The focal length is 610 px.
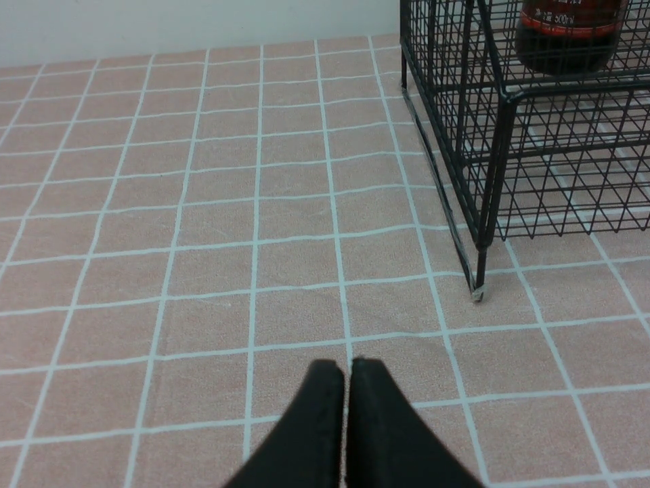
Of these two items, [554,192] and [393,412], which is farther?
[554,192]

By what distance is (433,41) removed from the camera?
0.39 metres

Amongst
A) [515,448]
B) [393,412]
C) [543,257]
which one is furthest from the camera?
[543,257]

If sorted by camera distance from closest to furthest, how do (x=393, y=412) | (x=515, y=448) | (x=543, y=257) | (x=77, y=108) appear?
(x=393, y=412), (x=515, y=448), (x=543, y=257), (x=77, y=108)

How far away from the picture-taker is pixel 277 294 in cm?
34.4

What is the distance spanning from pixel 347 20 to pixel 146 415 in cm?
40.6

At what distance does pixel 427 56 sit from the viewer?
399mm

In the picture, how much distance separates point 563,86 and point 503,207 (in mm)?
159

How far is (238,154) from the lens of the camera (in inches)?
17.51

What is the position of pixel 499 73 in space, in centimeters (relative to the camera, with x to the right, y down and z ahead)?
(7.0, -6.9, 24.8)

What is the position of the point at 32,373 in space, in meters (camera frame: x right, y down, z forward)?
(-0.148, 0.065, 0.312)

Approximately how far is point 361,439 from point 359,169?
0.35 m

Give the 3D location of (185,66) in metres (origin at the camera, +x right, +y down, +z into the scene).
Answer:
(-0.123, -0.157, 0.546)

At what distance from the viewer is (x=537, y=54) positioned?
410 millimetres

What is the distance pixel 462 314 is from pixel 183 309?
0.500 ft

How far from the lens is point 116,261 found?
369 mm

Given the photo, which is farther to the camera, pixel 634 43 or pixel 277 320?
pixel 634 43

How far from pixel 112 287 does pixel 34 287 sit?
4.5cm

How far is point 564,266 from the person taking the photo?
35.1 cm

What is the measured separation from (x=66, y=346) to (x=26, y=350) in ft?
0.07

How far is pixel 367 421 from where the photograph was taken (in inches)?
3.54

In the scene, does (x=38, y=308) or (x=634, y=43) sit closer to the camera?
(x=38, y=308)

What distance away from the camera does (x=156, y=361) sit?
31.4 cm
